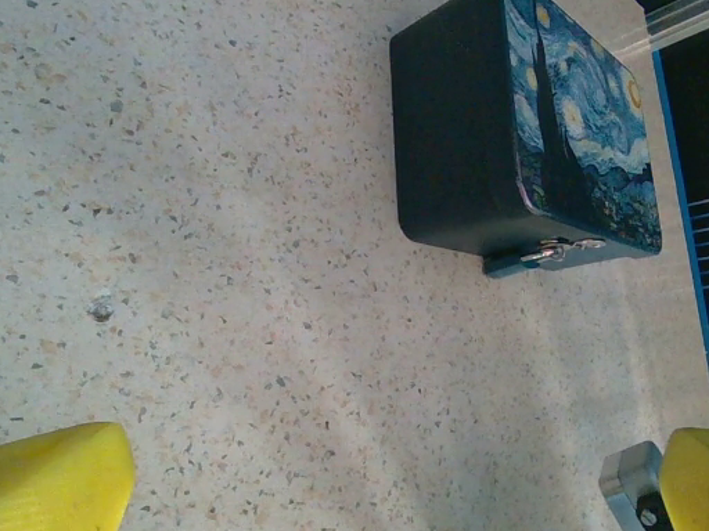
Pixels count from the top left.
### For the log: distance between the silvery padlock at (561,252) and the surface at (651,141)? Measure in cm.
40.5 centimeters.

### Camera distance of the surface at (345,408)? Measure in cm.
23.6 centimeters.

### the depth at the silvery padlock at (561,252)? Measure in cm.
30.1 centimeters.

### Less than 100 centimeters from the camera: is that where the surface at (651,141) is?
Yes.

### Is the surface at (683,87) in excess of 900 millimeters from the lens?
No.

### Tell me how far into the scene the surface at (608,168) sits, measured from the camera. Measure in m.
0.295 meters.

